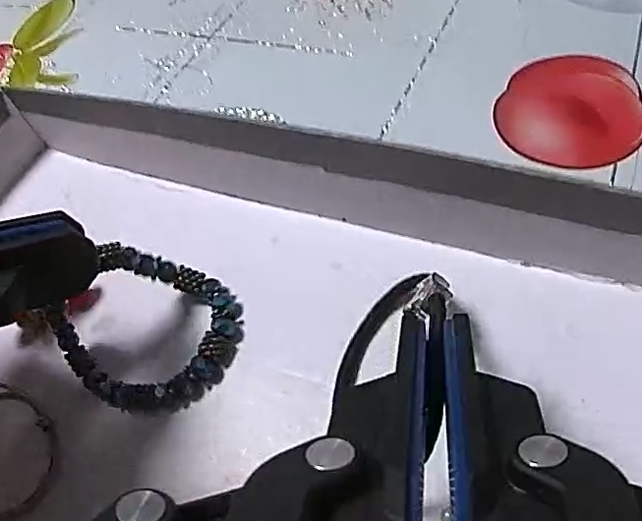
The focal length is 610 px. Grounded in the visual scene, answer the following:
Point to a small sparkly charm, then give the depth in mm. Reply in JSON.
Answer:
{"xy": [432, 293], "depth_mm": 163}

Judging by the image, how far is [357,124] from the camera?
0.705 ft

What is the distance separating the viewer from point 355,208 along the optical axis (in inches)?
6.97

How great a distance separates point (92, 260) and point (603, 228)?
5.07 inches

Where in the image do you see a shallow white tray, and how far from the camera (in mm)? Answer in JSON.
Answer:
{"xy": [437, 190], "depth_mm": 154}

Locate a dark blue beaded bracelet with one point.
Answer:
[210, 346]

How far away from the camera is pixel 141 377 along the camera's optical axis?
0.18 meters

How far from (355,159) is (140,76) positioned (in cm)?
15.5

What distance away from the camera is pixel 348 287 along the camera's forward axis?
0.571 feet

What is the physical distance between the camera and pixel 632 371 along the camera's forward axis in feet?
0.45

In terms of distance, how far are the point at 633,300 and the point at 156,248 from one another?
0.15m

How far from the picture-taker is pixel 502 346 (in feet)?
0.50

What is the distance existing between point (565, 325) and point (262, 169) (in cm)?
9.9

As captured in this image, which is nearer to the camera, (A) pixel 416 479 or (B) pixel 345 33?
(A) pixel 416 479

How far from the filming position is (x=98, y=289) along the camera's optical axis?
0.653 feet

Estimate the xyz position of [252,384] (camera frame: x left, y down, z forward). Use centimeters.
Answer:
(2.0, 3.5, 16.6)

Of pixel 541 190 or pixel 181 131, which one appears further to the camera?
pixel 181 131

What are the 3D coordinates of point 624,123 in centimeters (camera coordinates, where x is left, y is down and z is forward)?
(-10.3, -4.6, 18.5)

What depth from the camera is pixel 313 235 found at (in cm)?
18.7

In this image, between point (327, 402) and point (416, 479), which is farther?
point (327, 402)
